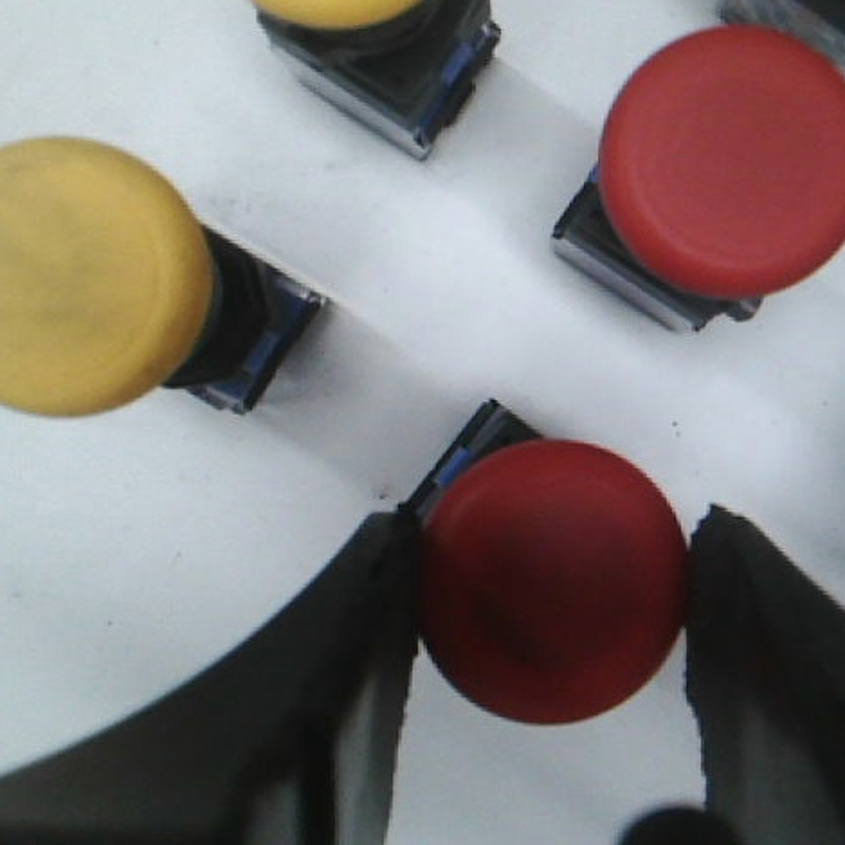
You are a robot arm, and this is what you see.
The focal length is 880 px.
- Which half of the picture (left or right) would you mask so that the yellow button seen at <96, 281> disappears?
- Left
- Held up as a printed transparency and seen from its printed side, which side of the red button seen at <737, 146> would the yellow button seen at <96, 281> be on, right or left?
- Left
